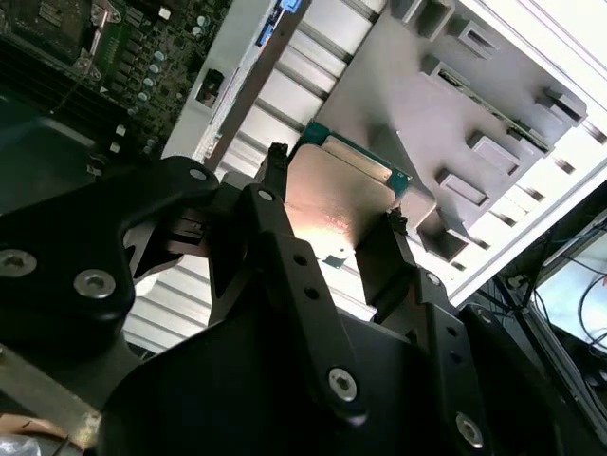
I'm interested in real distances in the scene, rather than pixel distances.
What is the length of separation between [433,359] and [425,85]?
0.326m

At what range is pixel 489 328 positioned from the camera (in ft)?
0.339

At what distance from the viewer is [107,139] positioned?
1.200 ft

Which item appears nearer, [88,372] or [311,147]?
[88,372]

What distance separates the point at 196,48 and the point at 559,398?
0.343m

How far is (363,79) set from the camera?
0.350 m

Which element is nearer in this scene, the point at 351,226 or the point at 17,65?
the point at 351,226

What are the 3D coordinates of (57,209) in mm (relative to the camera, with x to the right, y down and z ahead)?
(-48, -3, 74)

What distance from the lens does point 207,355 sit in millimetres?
64

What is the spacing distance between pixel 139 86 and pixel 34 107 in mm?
109

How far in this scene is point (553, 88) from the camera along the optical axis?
0.347 m

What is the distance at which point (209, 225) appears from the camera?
104 mm

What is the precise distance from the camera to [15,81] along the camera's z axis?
342 millimetres

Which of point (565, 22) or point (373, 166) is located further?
point (565, 22)

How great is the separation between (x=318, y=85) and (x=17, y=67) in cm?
27.4

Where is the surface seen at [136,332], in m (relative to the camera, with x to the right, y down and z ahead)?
(-0.246, 0.158, 0.555)

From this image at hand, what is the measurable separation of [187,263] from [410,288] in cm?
40.8

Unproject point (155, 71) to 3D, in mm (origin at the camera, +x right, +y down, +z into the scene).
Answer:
(-129, -136, 328)

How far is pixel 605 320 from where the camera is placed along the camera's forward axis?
1.479 metres

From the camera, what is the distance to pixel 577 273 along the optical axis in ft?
4.434

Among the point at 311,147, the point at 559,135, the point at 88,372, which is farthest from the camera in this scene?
the point at 559,135

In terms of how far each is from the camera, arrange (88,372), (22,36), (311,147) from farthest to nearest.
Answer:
(22,36)
(311,147)
(88,372)

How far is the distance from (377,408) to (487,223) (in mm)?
421
